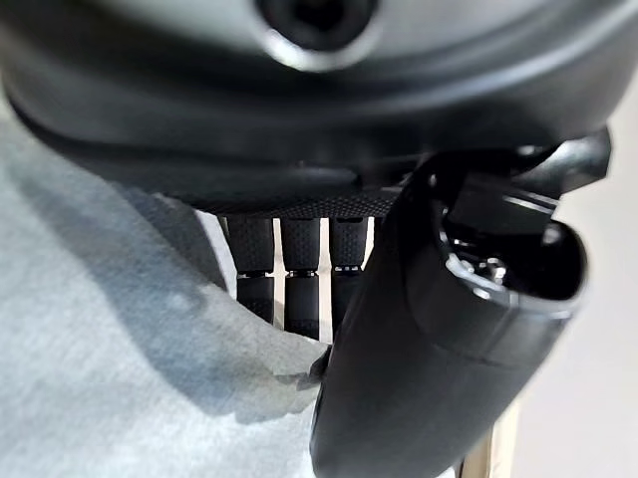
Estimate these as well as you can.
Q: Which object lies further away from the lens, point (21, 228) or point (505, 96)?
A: point (21, 228)
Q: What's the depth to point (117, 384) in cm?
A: 8.7
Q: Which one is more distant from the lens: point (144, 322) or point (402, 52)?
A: point (144, 322)
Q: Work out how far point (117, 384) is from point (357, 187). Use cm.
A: 8.8
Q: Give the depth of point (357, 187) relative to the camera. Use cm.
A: 6.7
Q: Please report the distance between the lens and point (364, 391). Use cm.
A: 6.8
